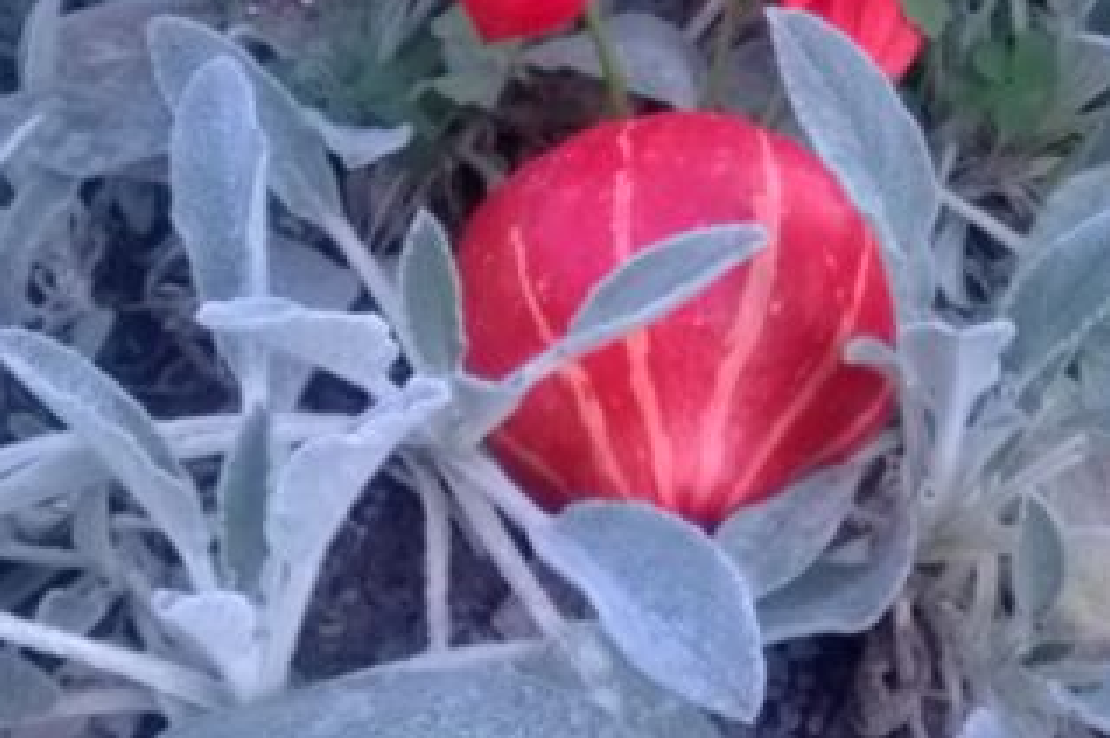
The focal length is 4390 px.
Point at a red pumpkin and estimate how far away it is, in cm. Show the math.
Position in the image: (702, 355)
Edges: (467, 236), (891, 396)
Size in pixels = √((891 − 467)² + (396 − 236)²) = 453 px
Actual size ≈ 16.4 cm
Distance = focal length × actual size ÷ size in pixels = 4390 × 16.4 ÷ 453 = 158.9 cm
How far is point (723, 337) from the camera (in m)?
1.57
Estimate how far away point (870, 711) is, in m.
1.62
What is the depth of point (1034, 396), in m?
1.59
